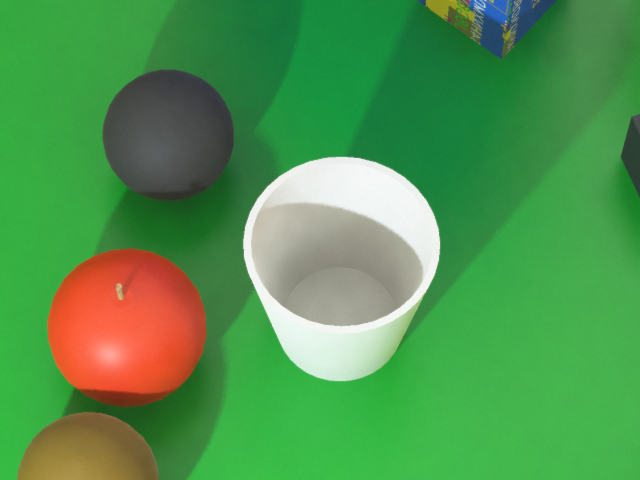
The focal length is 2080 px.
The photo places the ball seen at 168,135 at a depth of 869 mm.
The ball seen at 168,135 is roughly 56 mm across.
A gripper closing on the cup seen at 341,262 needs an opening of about 76 mm.
